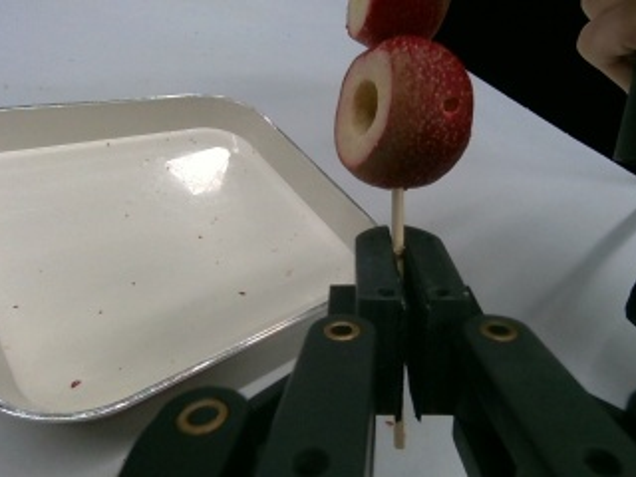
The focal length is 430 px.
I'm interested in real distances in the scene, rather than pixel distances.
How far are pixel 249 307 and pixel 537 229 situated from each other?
201mm

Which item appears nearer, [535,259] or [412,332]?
[412,332]

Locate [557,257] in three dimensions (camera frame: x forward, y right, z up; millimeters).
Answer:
(254, 147, -12)

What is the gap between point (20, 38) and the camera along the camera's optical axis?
275 millimetres

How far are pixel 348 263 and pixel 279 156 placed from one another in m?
0.075

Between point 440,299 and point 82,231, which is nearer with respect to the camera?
point 440,299

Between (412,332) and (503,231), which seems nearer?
(412,332)

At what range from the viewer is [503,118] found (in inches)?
15.94

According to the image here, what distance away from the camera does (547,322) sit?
0.209m

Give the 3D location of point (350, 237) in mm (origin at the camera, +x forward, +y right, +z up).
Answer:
(208, 16, 1)

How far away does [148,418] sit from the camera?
0.134m

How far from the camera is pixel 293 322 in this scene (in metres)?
0.152

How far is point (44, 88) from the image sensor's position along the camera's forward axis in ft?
0.802

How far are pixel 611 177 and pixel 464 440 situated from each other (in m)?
0.389

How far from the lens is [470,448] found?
0.223 ft

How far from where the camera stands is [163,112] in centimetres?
23.5

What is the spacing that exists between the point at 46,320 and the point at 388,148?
0.423ft
